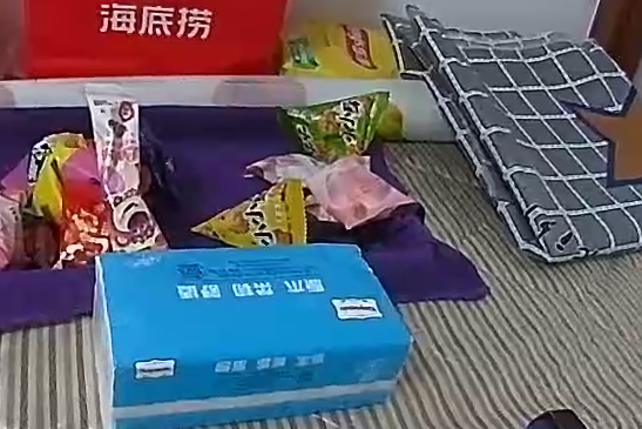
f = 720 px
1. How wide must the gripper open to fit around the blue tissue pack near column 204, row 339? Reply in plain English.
The real width of the blue tissue pack near column 204, row 339 is roughly 93 mm.
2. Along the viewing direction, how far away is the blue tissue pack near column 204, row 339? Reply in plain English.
The image puts the blue tissue pack near column 204, row 339 at a depth of 344 mm.
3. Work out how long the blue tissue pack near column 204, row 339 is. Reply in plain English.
Lengthwise, the blue tissue pack near column 204, row 339 comes in at around 159 mm.
